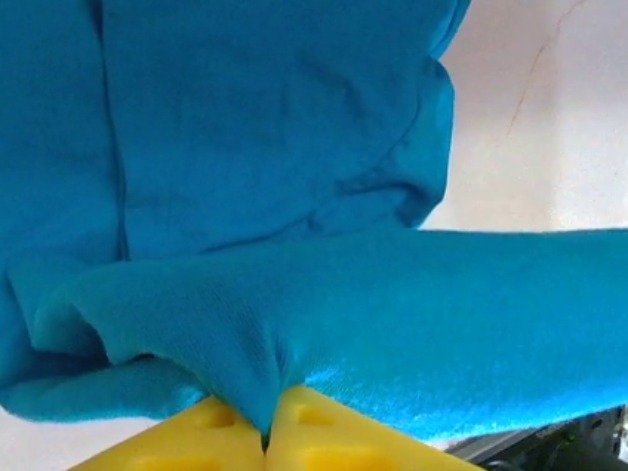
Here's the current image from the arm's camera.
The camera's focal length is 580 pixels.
Depth reading at point <501, 95>?
a: 129.7 centimeters
b: 69.7 centimeters
c: 37.4 centimeters
d: 20.1 centimeters
Answer: c
Am I right that point <492, 153> is closer to the camera than point <82, 452>, or not?
a: No
b: Yes
Answer: a
Looking at this photo, is point <126, 243> or point <471, 88> farther from where the picture was taken?
a: point <126, 243>
b: point <471, 88>
Answer: b
Please tell me the depth of point <533, 101> as seen from the camera.
a: 21.5 centimeters
b: 132.9 centimeters
c: 39.5 centimeters
d: 72.4 centimeters
Answer: c
